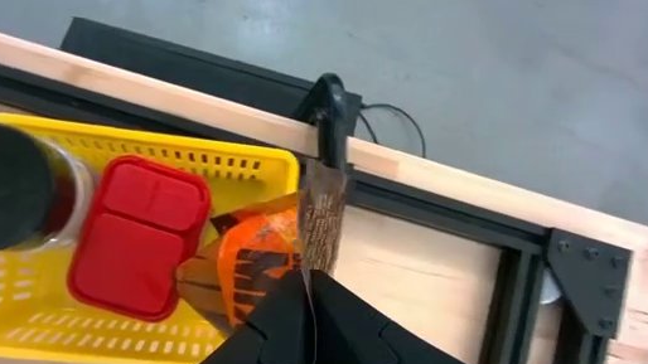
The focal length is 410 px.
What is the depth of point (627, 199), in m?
1.204
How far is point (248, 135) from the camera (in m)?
0.262
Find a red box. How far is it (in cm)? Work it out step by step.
Position in the image: (151, 204)
Opposite edges: (115, 311), (163, 167)
Span in the image = sqrt((163 - 115)^2 + (311 - 167)^2) = 152 px
Real span ≈ 6.3 cm
Distance = focal length * real span / span in the image = 410 * 6.3 / 152 = 17.0 cm
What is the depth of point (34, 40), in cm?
104.4
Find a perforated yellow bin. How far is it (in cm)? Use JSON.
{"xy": [19, 319], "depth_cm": 21.9}
